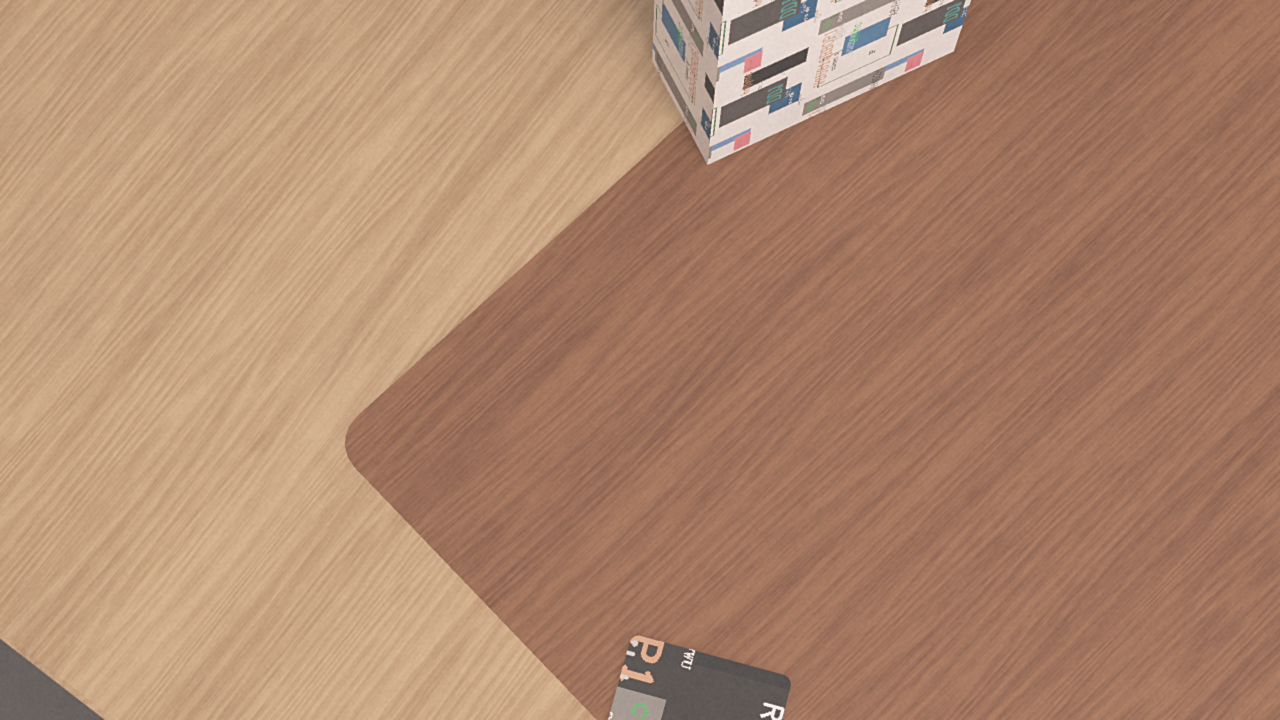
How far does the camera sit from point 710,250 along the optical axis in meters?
0.792

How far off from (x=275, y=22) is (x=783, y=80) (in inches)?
7.31

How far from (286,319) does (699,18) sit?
0.180 metres

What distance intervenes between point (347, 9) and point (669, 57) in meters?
0.120

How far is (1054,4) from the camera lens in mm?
819

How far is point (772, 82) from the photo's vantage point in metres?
0.756

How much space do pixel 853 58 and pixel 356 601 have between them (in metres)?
0.243

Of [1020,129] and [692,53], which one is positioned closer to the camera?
[692,53]

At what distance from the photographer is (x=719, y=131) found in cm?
77.5

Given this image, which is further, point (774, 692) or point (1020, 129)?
point (1020, 129)

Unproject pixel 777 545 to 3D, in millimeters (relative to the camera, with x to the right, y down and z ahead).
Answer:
(45, 61, 764)

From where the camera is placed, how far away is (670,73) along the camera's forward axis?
79.1 centimetres

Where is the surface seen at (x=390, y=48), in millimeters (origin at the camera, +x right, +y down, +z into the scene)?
(-87, -109, 813)

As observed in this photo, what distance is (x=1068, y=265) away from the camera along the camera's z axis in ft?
2.599

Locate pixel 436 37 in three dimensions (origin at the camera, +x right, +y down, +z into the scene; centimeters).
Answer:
(-7.1, -11.3, 81.4)

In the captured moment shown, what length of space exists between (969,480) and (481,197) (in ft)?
0.629

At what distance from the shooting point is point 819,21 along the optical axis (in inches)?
28.55

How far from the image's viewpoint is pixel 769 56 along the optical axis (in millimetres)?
733

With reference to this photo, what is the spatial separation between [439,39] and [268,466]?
0.163 meters

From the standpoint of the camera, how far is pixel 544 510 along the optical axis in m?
0.767

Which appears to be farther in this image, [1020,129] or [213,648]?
[1020,129]
